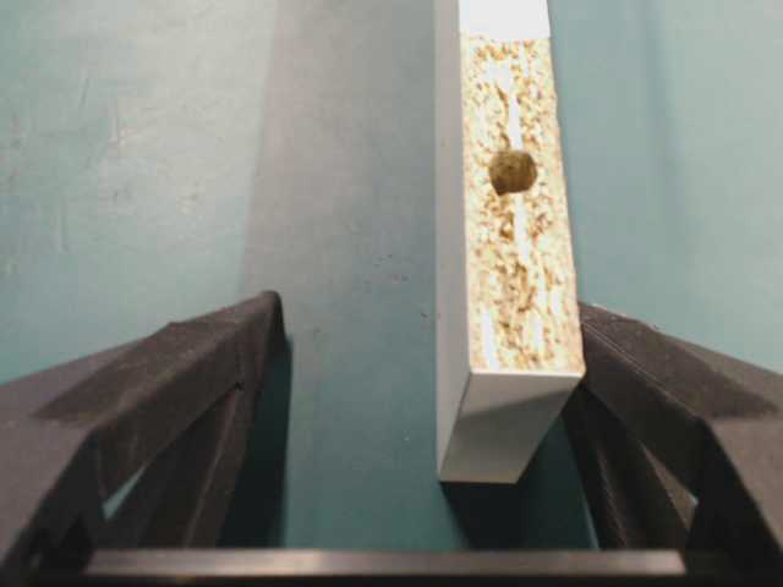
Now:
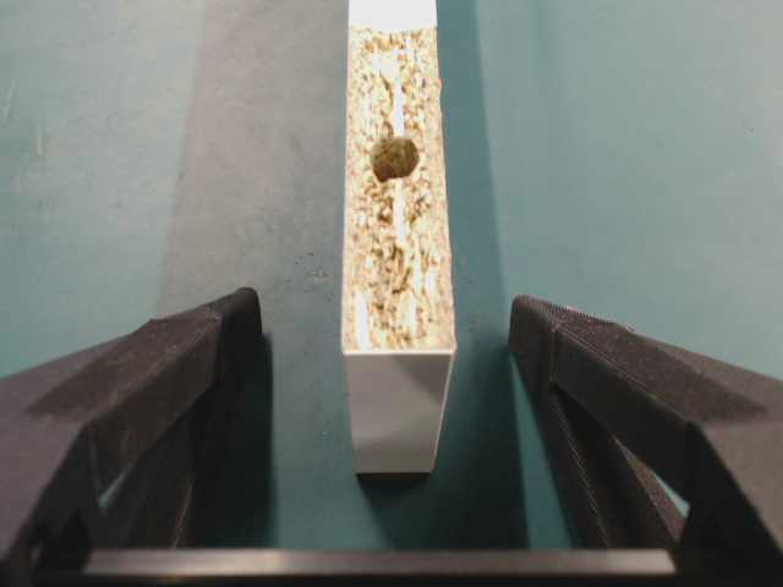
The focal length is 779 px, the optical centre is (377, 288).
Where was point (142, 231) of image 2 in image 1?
[219, 226]
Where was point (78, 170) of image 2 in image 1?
[154, 160]
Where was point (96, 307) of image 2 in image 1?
[173, 301]
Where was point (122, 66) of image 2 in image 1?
[198, 54]
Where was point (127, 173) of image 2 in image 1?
[204, 164]
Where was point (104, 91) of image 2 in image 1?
[180, 79]
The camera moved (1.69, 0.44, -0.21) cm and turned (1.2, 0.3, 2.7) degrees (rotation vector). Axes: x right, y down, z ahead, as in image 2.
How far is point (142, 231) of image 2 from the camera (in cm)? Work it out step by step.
Match in image 1: (219, 226)
Lens distortion: small
Without the rotation = (219, 226) rotated by (-1.2, -0.3, -2.7) degrees = (213, 250)
Disparity in x = 213 - 142 = 71 px
Pixels from centre = 213 - 377 = -164 px
Depth = (focal length · move right - pixels from centre · move ahead) / disparity = (779 · 1.69 - (-164) · (-0.21)) / 71 = (1316.51 - 34.44) / 71 = 1282.07 / 71 = 18.1 cm
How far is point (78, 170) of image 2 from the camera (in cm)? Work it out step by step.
Match in image 1: (154, 160)
Lens distortion: small
Without the rotation = (154, 160) rotated by (-1.2, -0.3, -2.7) degrees = (145, 187)
Disparity in x = 145 - 78 = 67 px
Pixels from centre = 145 - 377 = -232 px
Depth = (focal length · move right - pixels from centre · move ahead) / disparity = (779 · 1.69 - (-232) · (-0.21)) / 67 = (1316.51 - 48.72) / 67 = 1267.79 / 67 = 18.9 cm
